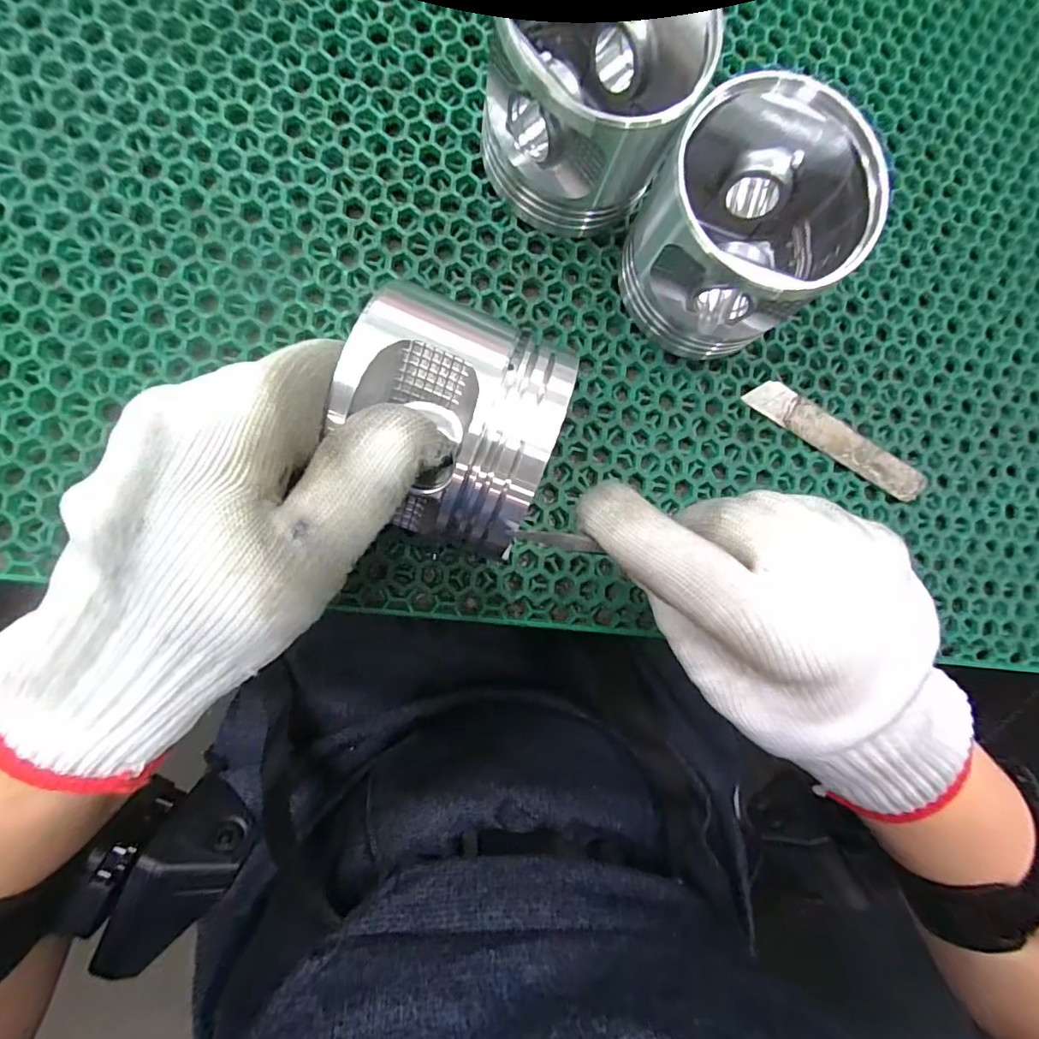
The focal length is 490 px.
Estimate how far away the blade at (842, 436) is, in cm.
24.3
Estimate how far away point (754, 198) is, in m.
0.167
